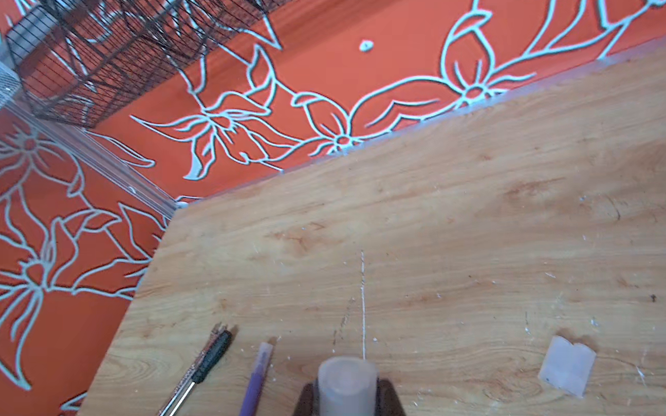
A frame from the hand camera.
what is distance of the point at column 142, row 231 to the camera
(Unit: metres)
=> The point at column 142, row 231 sits about 0.832 m away.
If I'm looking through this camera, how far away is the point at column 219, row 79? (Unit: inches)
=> That's 22.8 in.
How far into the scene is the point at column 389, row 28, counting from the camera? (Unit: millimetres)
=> Estimated at 463 mm.
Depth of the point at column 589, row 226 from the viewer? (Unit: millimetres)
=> I'd estimate 324 mm.
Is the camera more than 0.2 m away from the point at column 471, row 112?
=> yes
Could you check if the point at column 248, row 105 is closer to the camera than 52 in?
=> yes
